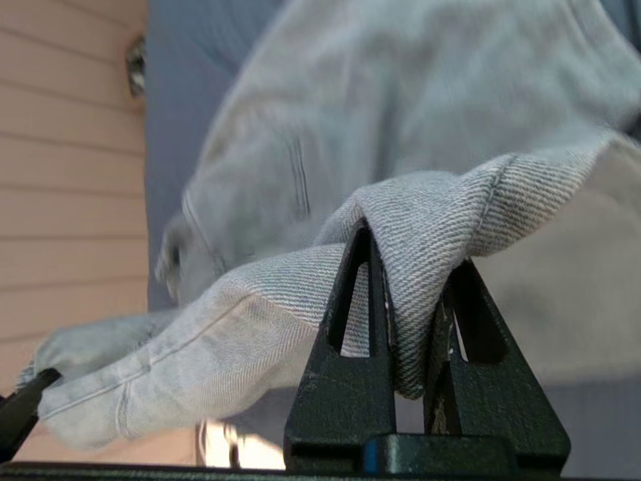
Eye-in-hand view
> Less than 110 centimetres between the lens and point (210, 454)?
No
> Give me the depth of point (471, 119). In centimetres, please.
Depth: 28.9 centimetres.
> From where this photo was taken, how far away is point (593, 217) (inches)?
8.5 inches or so.
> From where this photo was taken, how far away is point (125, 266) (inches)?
Looks like 50.7 inches.
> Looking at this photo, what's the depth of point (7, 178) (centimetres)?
Maybe 105.3 centimetres.
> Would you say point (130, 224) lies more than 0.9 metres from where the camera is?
Yes
